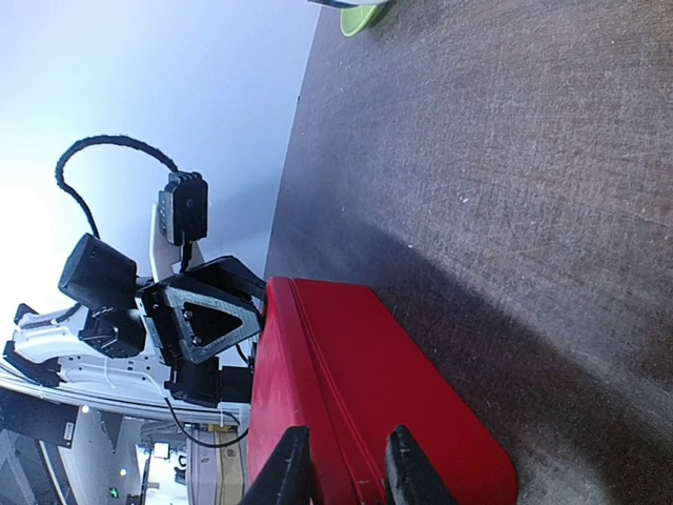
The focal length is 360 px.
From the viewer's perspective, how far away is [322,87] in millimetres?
446

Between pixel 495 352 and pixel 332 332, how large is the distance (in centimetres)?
7.7

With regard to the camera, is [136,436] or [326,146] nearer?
[326,146]

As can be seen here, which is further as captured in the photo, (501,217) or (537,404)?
(501,217)

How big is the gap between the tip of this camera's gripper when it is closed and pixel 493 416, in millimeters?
62

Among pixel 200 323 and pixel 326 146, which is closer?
pixel 200 323

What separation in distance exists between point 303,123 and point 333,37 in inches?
5.70

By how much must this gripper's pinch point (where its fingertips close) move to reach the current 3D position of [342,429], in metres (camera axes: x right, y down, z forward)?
(-0.002, 0.004, 0.015)

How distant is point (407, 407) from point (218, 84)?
657mm

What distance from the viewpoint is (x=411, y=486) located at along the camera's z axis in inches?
2.41

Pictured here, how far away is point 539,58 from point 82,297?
0.360 m

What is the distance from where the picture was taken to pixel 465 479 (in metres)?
0.094

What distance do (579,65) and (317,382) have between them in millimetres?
151

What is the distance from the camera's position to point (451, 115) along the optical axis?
0.170 metres

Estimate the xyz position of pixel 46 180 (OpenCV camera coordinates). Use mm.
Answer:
(-587, -139, 532)

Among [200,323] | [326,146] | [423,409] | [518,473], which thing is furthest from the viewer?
[326,146]

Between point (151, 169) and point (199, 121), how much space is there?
12.8 cm

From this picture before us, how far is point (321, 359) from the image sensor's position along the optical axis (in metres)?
0.146

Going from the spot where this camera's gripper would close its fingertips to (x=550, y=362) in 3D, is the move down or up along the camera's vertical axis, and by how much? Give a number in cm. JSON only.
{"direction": "up", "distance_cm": 1.8}

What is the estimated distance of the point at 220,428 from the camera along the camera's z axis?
30.92 inches

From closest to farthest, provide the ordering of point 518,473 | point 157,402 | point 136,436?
point 518,473 → point 157,402 → point 136,436

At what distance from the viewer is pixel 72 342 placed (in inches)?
12.87

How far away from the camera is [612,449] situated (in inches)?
2.73

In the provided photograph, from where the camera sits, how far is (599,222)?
3.49 inches

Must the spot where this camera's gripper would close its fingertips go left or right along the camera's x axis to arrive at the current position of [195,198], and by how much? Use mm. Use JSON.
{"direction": "left", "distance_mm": 112}

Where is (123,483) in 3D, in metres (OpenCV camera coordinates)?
(-2.647, 2.824, 3.116)

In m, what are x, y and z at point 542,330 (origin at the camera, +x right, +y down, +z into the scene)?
(0.067, 0.027, 0.105)
